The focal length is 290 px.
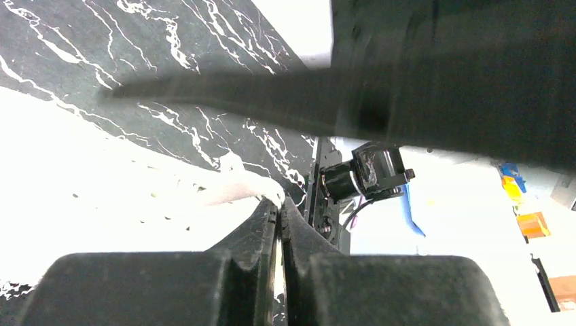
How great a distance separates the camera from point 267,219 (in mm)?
111

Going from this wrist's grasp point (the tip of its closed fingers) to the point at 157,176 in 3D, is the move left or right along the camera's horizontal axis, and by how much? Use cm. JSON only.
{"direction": "left", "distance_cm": 7.7}

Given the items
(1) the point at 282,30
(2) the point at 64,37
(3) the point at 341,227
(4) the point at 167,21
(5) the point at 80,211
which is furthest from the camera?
(1) the point at 282,30

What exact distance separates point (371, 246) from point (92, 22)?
56.1 cm

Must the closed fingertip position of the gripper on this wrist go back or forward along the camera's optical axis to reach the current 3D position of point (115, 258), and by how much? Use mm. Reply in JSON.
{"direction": "back", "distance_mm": 116}

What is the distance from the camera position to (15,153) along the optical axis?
16.2 cm

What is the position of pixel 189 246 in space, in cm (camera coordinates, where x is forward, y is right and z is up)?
(19.1, -6.1, -5.2)

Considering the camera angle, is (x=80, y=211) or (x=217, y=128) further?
(x=217, y=128)

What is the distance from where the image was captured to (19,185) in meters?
0.16

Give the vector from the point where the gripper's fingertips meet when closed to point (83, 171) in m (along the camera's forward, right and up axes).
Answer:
(0.022, -0.115, 0.014)

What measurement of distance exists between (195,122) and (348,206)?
33.0 centimetres

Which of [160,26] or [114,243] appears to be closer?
[114,243]

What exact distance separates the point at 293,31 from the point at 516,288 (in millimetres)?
2136

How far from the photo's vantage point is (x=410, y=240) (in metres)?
0.78

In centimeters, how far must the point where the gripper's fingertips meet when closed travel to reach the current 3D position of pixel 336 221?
36.5

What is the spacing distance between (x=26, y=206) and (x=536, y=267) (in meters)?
2.57

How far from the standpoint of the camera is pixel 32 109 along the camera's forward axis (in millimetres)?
179

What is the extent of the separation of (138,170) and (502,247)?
2.34 meters

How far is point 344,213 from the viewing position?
1.754ft

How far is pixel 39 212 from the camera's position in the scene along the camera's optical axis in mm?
163

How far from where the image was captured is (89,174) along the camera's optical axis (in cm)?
17.2

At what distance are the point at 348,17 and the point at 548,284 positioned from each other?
2495 mm

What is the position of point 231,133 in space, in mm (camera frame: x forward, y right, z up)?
(380, -66, 42)

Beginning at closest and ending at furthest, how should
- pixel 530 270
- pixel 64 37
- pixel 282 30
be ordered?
pixel 64 37, pixel 282 30, pixel 530 270

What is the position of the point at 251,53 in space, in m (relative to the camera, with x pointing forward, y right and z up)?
(0.473, -0.050, 0.182)

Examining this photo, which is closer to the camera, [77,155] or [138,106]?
[77,155]

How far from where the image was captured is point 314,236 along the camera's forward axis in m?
0.09
